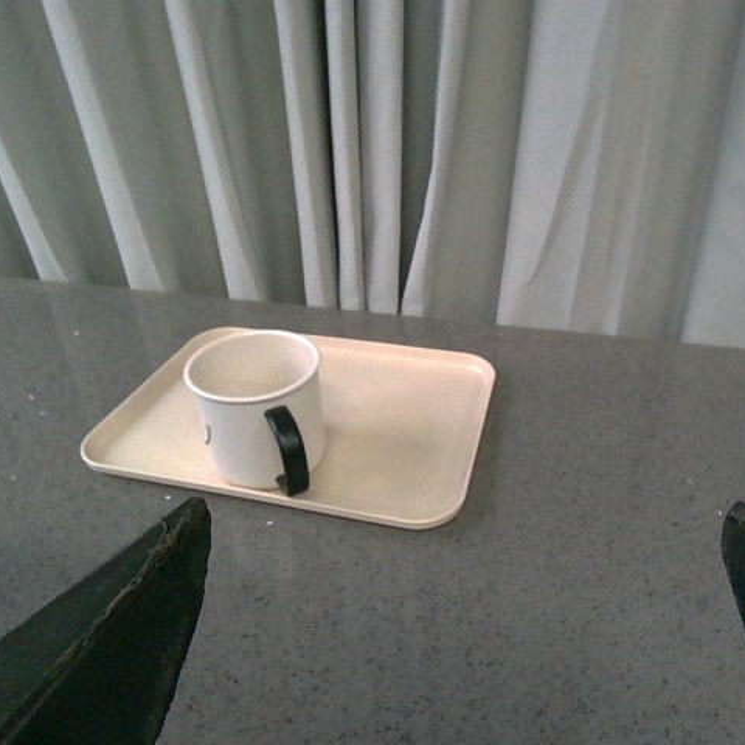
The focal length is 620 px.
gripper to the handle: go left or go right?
left
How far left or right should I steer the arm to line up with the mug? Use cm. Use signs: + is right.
-13.7
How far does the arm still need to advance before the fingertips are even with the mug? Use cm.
34.1
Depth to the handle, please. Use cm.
40.7
